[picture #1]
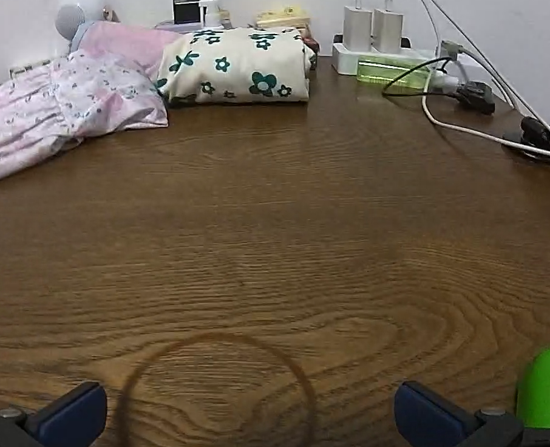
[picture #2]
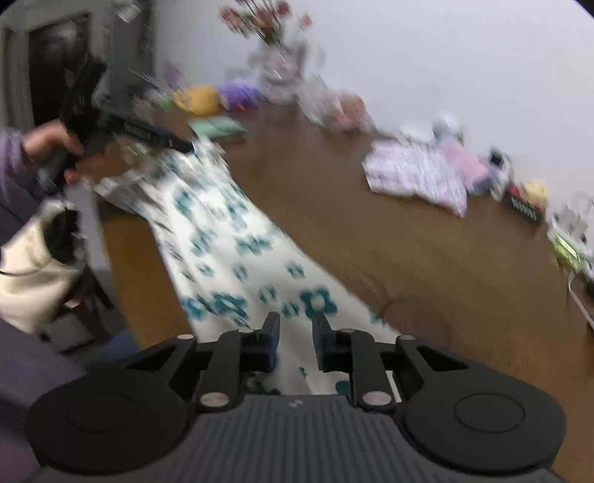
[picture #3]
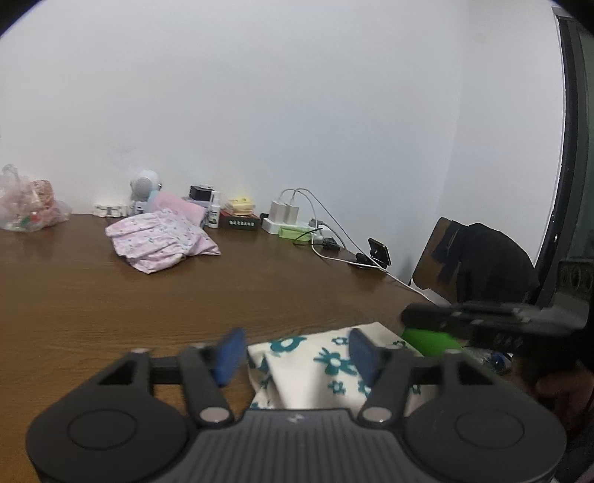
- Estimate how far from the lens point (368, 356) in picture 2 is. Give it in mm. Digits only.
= 77
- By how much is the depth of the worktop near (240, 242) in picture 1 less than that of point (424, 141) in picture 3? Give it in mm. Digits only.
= 784
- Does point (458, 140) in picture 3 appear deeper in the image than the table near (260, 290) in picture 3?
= Yep.
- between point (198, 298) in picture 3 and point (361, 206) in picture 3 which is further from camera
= point (361, 206) in picture 3
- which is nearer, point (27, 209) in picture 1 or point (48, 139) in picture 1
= point (27, 209) in picture 1
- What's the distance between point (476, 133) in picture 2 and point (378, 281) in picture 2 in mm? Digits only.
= 604
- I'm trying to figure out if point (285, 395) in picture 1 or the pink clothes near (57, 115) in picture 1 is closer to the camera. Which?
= point (285, 395) in picture 1
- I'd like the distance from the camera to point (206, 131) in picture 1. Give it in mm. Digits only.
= 388
